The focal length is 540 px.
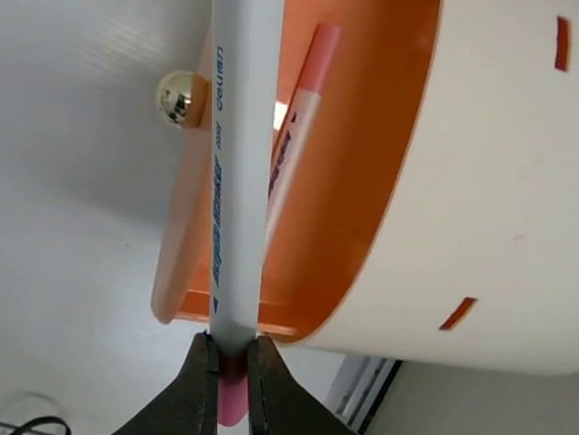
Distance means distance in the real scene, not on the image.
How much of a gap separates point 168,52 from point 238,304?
1.048 ft

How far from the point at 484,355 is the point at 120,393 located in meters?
0.321

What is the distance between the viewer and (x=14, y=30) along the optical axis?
1.226 ft

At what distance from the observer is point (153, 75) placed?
407 mm

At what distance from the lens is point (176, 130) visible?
42.1 centimetres

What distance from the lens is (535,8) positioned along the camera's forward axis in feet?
0.713

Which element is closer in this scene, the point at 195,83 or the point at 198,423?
the point at 198,423

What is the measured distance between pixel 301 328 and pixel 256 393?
0.159 metres

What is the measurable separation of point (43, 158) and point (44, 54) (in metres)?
0.074

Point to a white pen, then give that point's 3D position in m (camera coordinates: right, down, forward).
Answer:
(238, 163), at (-0.011, -0.011, 0.114)

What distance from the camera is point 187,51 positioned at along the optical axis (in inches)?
16.16

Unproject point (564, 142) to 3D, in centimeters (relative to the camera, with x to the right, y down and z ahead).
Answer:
(10.6, -2.8, 22.0)

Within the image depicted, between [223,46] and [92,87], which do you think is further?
[92,87]

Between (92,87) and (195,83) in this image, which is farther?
(92,87)

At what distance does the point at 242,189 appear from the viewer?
11.7 cm

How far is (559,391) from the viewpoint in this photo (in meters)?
0.408

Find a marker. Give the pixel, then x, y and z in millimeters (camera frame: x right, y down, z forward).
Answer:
(301, 94), at (5, -55, 252)

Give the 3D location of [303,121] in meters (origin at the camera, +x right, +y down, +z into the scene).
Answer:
(0.006, -0.043, 0.253)

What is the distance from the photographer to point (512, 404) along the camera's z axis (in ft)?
1.443
